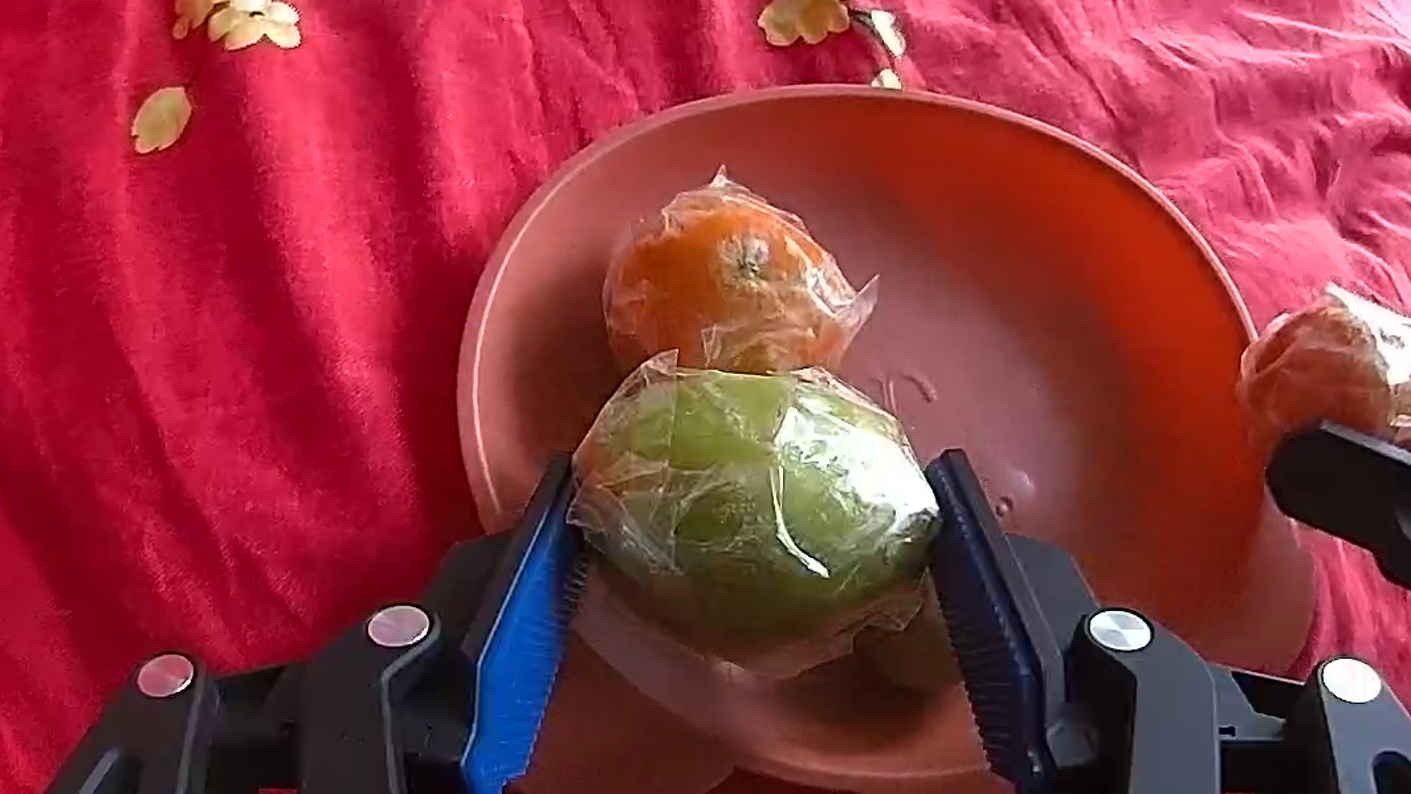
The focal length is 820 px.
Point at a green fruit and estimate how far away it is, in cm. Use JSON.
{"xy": [751, 509], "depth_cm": 9.7}
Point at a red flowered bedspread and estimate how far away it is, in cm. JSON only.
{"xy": [155, 13], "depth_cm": 15.9}
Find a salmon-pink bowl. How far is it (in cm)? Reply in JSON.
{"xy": [1060, 330], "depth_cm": 17.3}
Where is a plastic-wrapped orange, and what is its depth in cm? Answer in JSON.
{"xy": [722, 283], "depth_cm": 13.1}
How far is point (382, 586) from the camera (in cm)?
11.2
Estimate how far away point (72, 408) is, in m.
0.11
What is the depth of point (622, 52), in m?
0.19
